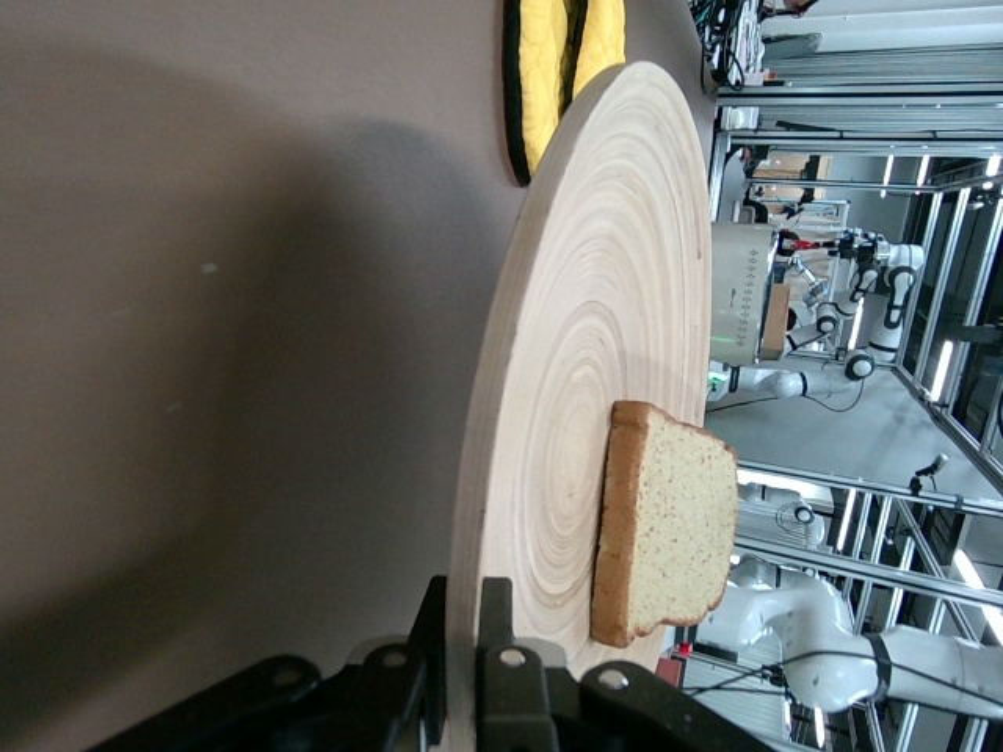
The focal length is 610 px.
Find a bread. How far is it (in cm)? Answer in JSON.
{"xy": [669, 497], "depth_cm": 30.9}
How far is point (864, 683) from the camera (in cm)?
94.0
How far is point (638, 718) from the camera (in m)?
0.098
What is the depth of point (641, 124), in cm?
22.4
